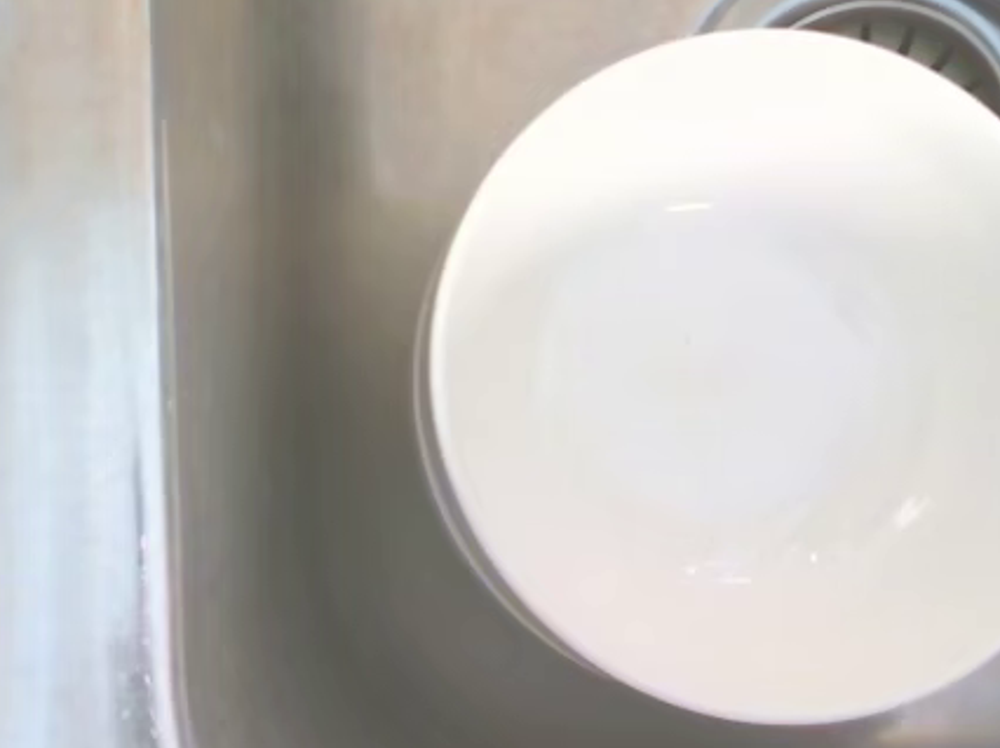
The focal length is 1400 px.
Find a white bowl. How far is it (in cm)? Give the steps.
Position in the image: (775, 336)
Opposite edges: (772, 31), (772, 721)
Apparent span = 721 - 31 = 690 px
Physical span ≈ 15.5 cm
Depth = focal length × physical span / apparent span = 1400 × 15.5 / 690 = 31.4 cm
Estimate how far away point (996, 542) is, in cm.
32.3
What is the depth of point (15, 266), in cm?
23.7
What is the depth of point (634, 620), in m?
0.326
